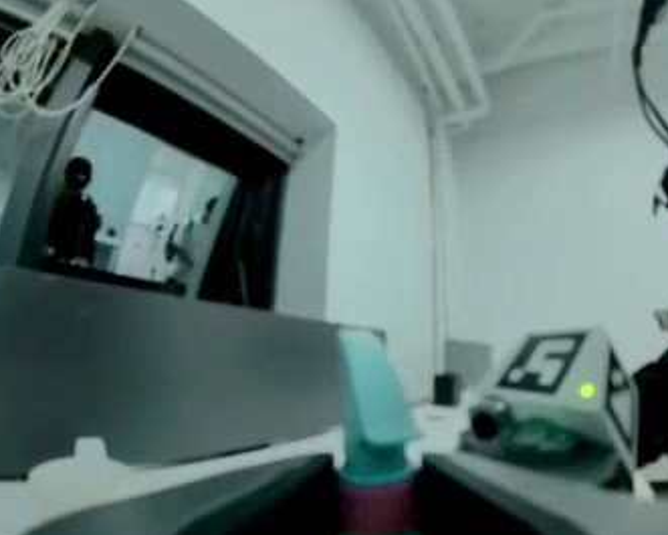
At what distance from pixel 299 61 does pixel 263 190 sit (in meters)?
0.492

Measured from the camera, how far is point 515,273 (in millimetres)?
1853

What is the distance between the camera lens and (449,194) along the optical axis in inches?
83.05

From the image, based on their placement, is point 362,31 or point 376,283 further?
point 362,31

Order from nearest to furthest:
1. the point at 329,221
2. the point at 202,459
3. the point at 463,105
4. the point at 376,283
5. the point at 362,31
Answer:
the point at 202,459, the point at 329,221, the point at 376,283, the point at 362,31, the point at 463,105

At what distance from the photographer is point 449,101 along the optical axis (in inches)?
82.35

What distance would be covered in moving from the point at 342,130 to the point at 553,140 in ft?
5.950

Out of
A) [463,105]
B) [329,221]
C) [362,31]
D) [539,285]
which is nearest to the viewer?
[329,221]

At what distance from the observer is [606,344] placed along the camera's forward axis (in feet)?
0.400

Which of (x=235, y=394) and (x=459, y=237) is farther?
(x=459, y=237)

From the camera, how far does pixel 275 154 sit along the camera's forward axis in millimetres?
1145

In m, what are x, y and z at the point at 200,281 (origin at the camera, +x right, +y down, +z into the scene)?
(-0.594, 0.054, 1.318)

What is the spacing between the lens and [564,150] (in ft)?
5.962

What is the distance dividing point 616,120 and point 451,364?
227.9cm

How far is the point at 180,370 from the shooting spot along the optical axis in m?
0.402

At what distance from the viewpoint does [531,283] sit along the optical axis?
1.770 meters

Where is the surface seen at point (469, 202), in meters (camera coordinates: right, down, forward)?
(1.024, -0.518, 2.182)

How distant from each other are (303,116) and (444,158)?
1.478 meters

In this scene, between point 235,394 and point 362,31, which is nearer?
point 235,394

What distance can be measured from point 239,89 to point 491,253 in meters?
1.837

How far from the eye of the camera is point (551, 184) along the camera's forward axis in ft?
5.988

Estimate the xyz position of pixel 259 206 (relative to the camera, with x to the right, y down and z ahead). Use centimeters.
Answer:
(-29.3, -23.8, 118.8)

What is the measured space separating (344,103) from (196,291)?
1.020 m
